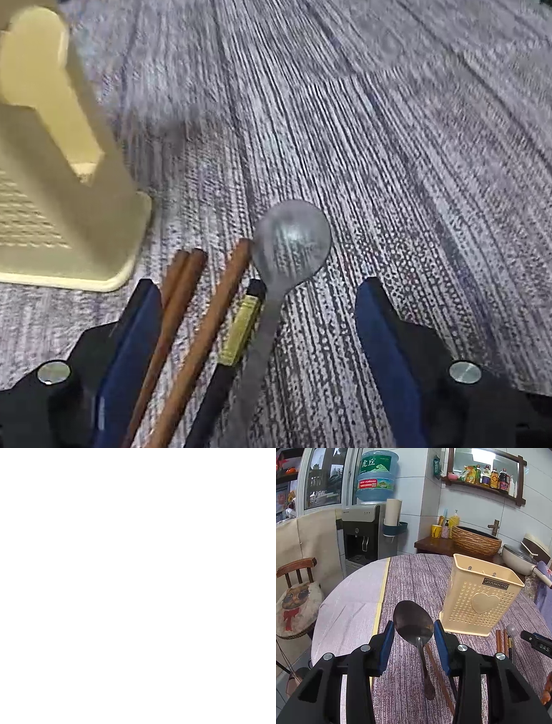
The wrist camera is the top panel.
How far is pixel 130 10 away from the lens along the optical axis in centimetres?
42.3

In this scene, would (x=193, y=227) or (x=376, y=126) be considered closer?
(x=193, y=227)

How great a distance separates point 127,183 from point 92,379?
151mm

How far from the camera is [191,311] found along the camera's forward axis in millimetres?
191

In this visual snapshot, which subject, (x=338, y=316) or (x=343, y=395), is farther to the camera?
(x=338, y=316)

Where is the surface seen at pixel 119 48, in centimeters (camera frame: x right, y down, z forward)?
(-14.6, -16.1, 36.6)

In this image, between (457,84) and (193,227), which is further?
(457,84)

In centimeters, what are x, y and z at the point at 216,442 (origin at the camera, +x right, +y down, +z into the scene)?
(-2.2, 8.5, 15.3)

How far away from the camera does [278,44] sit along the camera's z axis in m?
0.319

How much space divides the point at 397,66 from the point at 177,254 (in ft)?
0.609

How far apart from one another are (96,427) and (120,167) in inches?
6.33

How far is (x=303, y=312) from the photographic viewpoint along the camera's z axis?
0.598 ft

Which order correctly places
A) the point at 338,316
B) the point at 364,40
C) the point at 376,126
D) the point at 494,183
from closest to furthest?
the point at 338,316, the point at 494,183, the point at 376,126, the point at 364,40

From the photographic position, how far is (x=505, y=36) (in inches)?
11.03

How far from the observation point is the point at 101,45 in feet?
1.249

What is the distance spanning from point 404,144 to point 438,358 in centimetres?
17.3

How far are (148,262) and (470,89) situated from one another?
0.215 meters

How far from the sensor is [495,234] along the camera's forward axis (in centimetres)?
18.5

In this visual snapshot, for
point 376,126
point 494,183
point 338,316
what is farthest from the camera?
point 376,126

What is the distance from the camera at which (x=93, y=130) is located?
18.0 cm

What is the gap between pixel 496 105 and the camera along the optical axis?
0.775ft

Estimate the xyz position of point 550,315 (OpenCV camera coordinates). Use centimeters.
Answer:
(11.5, 4.1, 15.7)

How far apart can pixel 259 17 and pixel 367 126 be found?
7.00 inches
